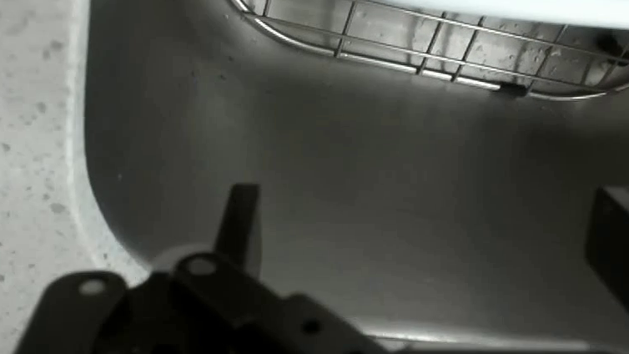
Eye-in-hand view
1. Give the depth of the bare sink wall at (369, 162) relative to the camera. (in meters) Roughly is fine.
around 0.38m
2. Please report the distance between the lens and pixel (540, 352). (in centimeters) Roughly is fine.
around 10cm
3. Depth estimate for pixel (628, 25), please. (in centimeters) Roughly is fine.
around 20cm
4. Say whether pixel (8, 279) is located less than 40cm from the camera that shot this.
yes
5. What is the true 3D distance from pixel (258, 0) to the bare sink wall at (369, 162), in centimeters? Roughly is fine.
around 13cm
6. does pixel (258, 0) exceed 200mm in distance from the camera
yes
